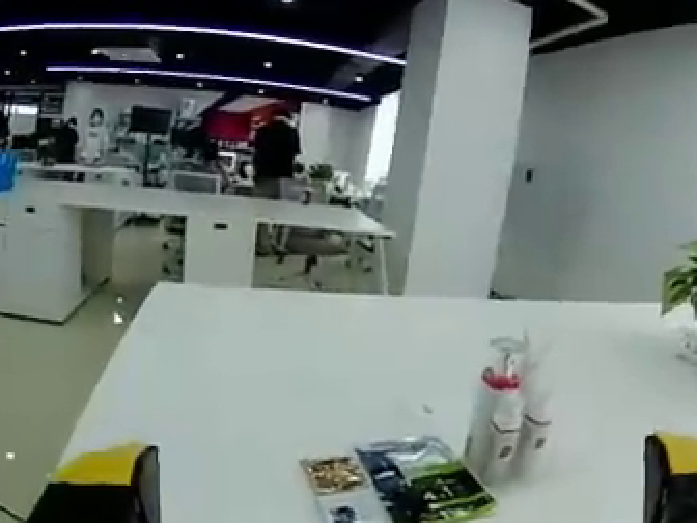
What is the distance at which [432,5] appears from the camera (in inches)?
108.31

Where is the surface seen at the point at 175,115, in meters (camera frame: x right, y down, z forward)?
(-2.275, -1.848, 5.138)

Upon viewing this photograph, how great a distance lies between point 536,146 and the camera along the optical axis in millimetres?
3480

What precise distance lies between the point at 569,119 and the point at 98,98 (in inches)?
218.47

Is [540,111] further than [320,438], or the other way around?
[540,111]

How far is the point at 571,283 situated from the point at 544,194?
81.4 cm

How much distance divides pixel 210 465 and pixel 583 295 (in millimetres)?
3078

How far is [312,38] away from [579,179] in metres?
3.313

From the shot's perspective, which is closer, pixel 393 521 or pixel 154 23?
pixel 393 521

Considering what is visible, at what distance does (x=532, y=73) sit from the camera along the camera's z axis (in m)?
3.561

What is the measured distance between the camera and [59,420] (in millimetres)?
1436

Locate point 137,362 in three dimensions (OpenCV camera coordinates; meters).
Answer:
(-0.341, 0.161, 0.636)

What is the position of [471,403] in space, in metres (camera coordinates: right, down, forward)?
(0.189, 0.224, 0.642)

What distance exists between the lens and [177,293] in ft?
3.233

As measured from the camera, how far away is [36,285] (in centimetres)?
216.0

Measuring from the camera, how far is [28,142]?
3.983 meters

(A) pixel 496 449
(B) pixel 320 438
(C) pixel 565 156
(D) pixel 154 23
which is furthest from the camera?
(D) pixel 154 23

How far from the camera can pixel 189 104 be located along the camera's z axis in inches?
210.96

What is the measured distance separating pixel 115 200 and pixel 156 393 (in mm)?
2274

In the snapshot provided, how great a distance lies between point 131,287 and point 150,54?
11.390 ft

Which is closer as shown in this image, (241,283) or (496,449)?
(496,449)

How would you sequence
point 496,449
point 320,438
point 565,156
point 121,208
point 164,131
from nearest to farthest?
point 496,449 < point 320,438 < point 121,208 < point 565,156 < point 164,131

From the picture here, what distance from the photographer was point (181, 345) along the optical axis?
2.387 ft
